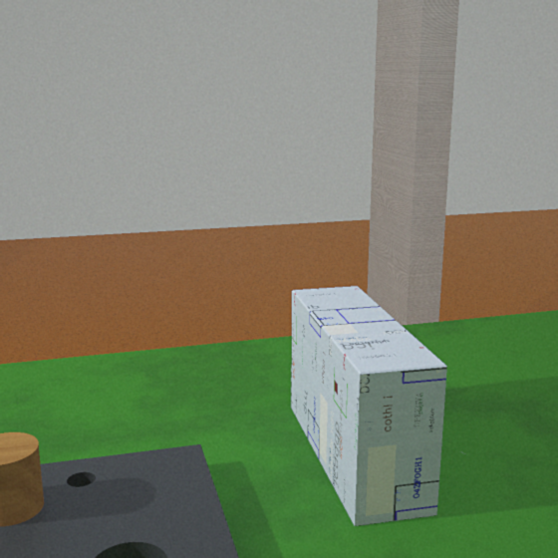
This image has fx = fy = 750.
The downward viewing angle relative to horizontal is 16°.
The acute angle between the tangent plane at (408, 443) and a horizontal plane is 90°.
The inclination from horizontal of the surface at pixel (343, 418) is 90°.
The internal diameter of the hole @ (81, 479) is 1.6 cm.
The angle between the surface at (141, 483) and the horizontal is 0°.
